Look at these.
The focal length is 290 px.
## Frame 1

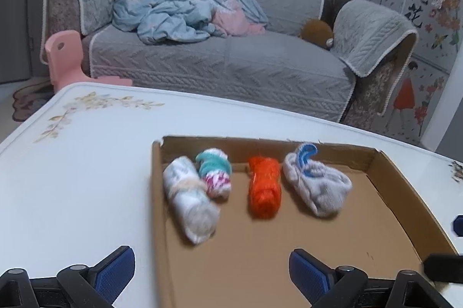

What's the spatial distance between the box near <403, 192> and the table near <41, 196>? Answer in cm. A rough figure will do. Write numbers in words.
forty-seven centimetres
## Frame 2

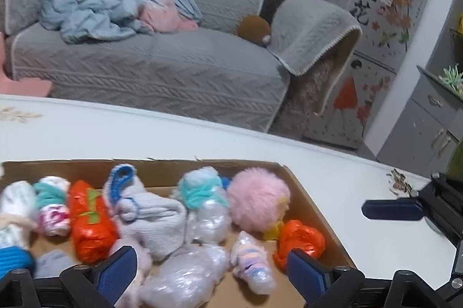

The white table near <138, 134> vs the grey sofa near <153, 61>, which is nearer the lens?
the white table
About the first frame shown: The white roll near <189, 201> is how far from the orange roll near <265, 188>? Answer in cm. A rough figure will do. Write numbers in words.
eight centimetres
